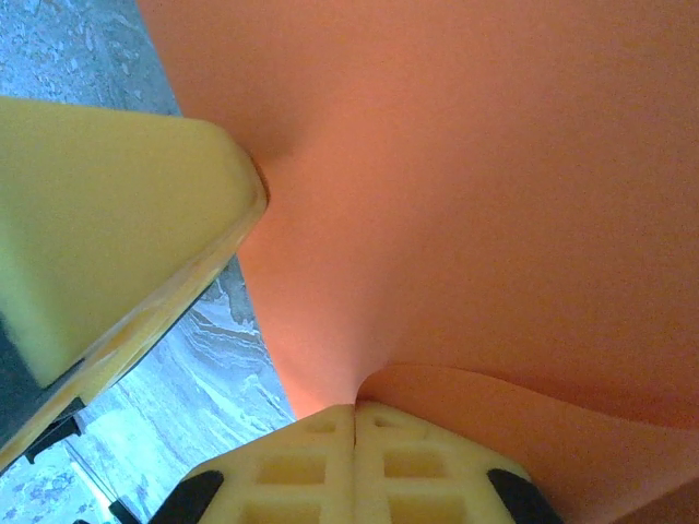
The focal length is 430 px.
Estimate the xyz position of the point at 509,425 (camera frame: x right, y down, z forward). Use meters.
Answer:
(0.024, 0.025, 0.065)

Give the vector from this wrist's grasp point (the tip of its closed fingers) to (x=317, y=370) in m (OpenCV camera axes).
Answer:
(-0.009, -0.010, 0.006)

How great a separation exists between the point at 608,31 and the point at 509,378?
0.047 m

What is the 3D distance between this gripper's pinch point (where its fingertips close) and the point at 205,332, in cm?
6.2

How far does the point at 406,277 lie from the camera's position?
71mm

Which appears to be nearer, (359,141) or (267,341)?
(359,141)

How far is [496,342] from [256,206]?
4.5 cm

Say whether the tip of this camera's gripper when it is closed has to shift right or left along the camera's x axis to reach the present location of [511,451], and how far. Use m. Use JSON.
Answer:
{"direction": "right", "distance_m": 0.024}

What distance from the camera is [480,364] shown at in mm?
68

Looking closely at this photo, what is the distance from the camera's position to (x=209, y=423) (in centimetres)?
16.2

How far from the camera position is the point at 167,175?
60 mm

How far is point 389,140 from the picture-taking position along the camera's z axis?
64 millimetres

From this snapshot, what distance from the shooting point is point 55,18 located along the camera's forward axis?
0.395 ft

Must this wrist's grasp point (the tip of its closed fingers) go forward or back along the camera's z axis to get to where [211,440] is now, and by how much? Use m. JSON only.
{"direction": "forward", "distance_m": 0.075}

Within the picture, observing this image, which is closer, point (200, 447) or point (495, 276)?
point (495, 276)

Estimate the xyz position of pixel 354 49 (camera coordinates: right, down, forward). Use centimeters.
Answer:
(0.0, -3.1, 6.2)

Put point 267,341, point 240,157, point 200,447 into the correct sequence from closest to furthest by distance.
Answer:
1. point 240,157
2. point 267,341
3. point 200,447

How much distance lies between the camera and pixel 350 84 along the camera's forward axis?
0.065 metres

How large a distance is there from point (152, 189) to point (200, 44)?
0.138 feet

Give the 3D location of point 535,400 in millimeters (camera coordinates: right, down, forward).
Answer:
(27, 20, 61)

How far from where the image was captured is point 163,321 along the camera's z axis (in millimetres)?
88

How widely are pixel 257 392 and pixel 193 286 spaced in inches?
2.08

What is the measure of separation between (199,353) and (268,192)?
79mm

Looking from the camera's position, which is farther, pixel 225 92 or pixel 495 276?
pixel 225 92

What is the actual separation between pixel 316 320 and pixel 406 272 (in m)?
0.029

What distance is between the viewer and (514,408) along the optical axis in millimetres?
64

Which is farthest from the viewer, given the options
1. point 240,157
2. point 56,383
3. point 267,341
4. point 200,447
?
point 200,447
